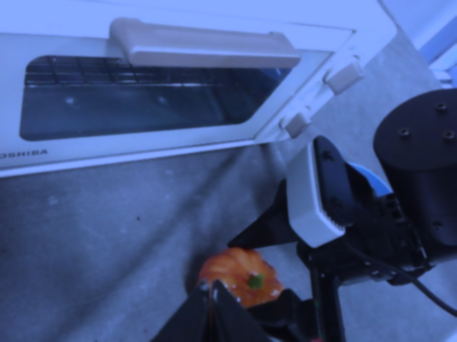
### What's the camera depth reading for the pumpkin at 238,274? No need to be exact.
Estimated at 13 inches.

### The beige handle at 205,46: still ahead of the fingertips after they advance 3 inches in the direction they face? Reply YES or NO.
YES

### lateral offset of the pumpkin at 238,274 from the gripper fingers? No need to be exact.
Looks like 1 inch to the right.

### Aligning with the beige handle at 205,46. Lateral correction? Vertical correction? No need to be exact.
0 inches to the left and 3 inches up, roughly.

